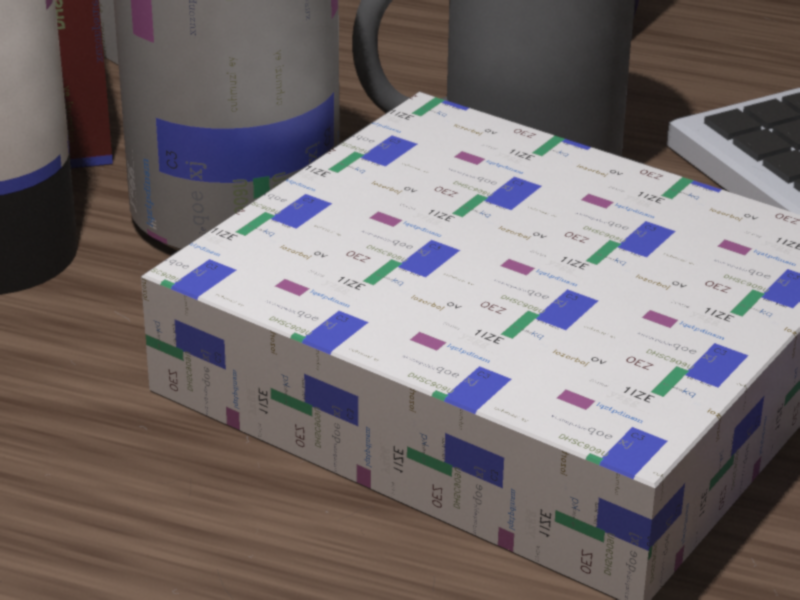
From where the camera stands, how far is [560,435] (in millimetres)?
536

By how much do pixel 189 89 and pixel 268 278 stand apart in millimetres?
88

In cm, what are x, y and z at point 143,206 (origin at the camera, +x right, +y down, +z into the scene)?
(-9.3, -3.4, 69.4)

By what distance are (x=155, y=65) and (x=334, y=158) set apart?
2.72 inches

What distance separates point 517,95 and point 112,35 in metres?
0.20

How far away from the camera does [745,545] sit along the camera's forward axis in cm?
56.7

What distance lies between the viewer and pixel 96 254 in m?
0.70

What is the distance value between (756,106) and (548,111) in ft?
0.34

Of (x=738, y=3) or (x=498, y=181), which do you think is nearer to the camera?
(x=498, y=181)

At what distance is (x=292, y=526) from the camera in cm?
57.2

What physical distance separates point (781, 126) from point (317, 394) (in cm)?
26.2

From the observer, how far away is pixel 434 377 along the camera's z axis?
1.831 ft

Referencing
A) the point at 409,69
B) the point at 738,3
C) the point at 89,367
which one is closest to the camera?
the point at 89,367

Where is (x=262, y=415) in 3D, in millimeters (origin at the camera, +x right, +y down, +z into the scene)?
(-43, 36, 600)

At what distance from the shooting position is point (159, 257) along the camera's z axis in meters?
0.70

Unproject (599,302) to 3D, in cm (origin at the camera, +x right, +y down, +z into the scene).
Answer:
(6.2, 0.1, 59.2)

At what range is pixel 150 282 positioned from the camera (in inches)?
23.69

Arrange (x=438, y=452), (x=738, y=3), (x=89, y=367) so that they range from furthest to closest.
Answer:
(x=738, y=3) → (x=89, y=367) → (x=438, y=452)

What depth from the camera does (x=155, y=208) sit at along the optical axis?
689 mm

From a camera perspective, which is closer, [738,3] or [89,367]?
[89,367]

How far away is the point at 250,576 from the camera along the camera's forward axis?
553 mm

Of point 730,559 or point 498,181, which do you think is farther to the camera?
point 498,181

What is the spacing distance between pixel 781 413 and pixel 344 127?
0.845 feet
